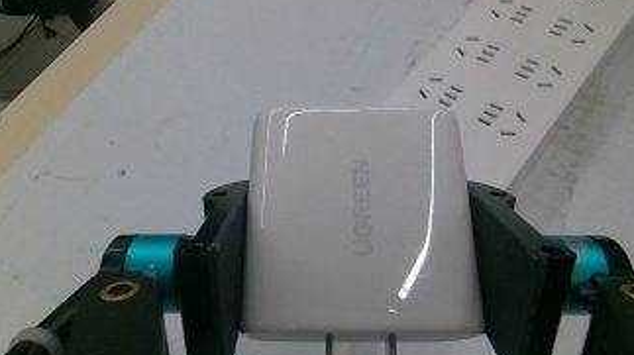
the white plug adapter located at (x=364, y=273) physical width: 5.0cm.
